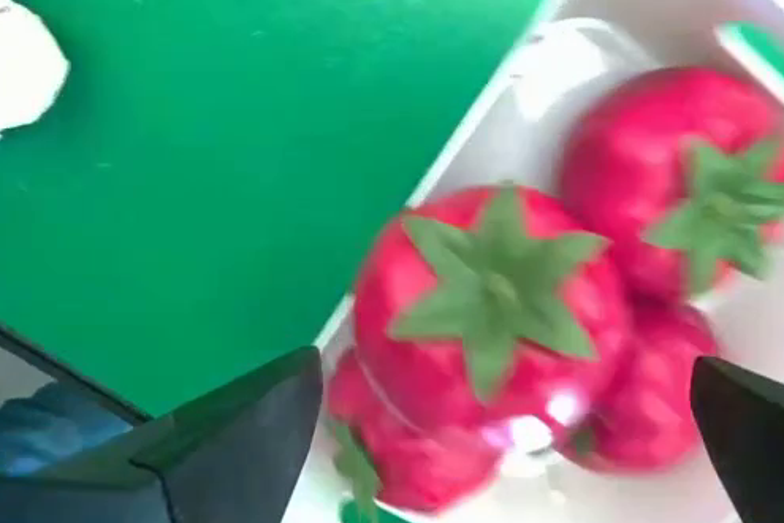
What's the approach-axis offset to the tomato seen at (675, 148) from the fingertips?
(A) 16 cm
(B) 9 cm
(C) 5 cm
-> (C)
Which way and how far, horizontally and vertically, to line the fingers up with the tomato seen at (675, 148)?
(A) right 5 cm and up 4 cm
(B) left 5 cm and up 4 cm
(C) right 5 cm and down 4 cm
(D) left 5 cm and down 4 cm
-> (A)
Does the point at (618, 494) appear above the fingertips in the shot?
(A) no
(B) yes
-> (A)
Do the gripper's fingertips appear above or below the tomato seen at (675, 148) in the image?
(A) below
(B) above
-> (A)
